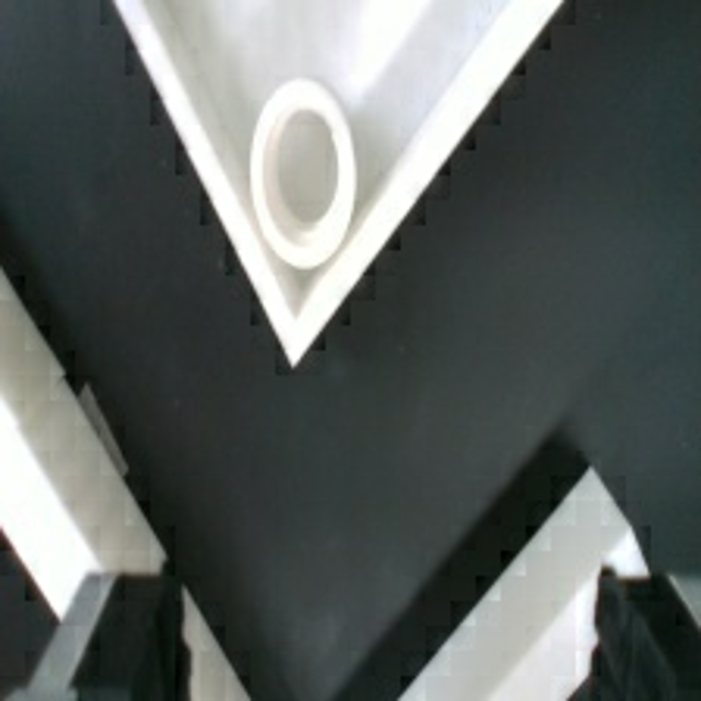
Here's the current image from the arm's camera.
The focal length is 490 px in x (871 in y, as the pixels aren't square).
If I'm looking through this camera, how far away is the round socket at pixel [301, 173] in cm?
17.7cm.
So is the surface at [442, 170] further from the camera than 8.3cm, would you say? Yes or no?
Yes.
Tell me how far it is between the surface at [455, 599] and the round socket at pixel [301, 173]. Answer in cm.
11.9cm.
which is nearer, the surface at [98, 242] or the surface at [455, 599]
The surface at [98, 242].
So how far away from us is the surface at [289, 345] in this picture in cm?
15.9cm.
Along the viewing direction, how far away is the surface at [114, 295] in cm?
18.4cm.
